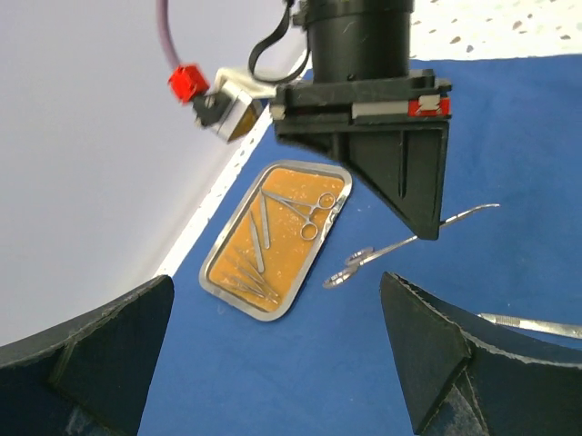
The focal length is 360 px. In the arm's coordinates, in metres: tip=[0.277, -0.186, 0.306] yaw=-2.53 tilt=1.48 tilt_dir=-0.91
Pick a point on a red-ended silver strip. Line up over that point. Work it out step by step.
Red-ended silver strip: at (400, 109)
Spot straight below the gripper: (425, 390)
Offset right in the image ~ 0.064 m, ignoring height (the point only appears left of the landing spot because of the viewpoint)
Offset up in the image ~ 0.086 m
Image right, in the arm's axes = (cos(yaw), sin(yaw)) = (cos(-2.53), sin(-2.53)) = (-0.819, -0.574)
Image up, in the arm's axes = (-sin(yaw), cos(yaw)) = (0.574, -0.819)
Move = offset right * image right + offset up * image up = 0.064 * (-0.819, -0.574) + 0.086 * (0.574, -0.819) = (-0.003, -0.107) m
Target = tip + move = (0.277, -0.186) + (-0.003, -0.107) = (0.274, -0.293) m
Distance to move = sqrt((-0.003)**2 + (-0.107)**2) = 0.107 m
Lined up to begin with (within 0.02 m)? 0.107 >= 0.02, so no
